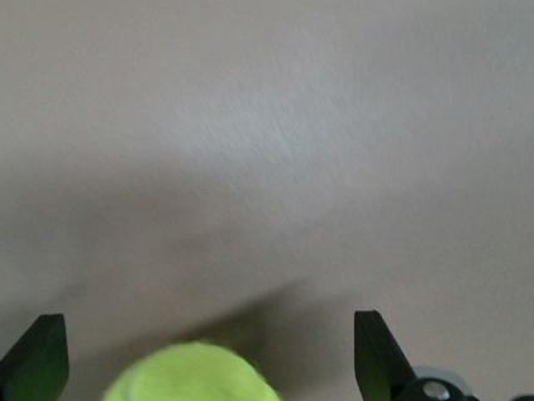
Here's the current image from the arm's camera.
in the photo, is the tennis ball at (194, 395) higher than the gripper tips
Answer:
no
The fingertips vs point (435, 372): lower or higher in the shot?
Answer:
higher
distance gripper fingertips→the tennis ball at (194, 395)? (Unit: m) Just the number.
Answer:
0.022
